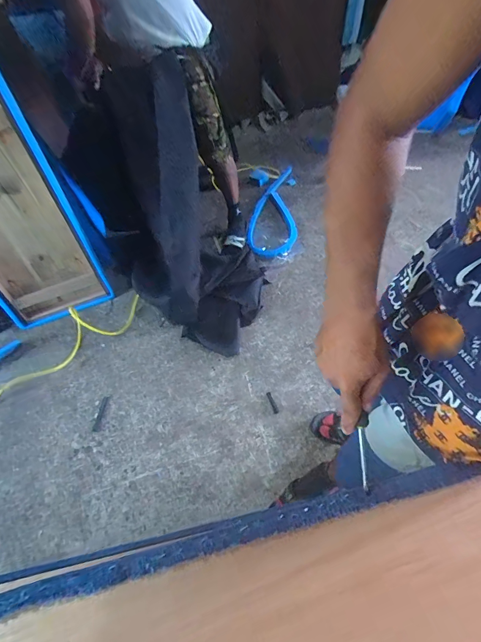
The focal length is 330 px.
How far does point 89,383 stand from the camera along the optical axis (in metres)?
1.323

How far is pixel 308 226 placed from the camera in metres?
1.827

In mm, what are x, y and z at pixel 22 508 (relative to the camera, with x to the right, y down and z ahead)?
(-701, 603, 1074)

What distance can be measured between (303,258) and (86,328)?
1.031m

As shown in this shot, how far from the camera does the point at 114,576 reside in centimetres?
39.5

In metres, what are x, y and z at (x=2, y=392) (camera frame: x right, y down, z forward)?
(-0.930, 0.278, 1.308)

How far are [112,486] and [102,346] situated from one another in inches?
21.74

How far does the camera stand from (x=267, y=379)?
1264 mm

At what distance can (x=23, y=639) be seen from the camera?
374mm

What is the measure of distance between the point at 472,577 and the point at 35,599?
502mm

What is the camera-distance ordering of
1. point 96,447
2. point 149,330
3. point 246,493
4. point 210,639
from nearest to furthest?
1. point 210,639
2. point 246,493
3. point 96,447
4. point 149,330

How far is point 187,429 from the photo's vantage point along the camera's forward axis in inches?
46.35

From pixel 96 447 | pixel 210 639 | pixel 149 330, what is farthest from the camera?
pixel 149 330

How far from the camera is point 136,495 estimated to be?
1.073 meters

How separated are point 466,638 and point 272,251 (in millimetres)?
1483

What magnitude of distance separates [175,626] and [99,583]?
0.100m

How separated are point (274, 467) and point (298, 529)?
712 millimetres

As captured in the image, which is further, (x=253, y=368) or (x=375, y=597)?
(x=253, y=368)

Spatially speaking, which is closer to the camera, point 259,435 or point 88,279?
point 259,435

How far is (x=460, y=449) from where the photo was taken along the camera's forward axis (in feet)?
1.470

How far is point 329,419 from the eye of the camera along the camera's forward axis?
3.670 feet

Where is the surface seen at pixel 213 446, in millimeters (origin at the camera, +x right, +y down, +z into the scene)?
(-93, 429, 1144)
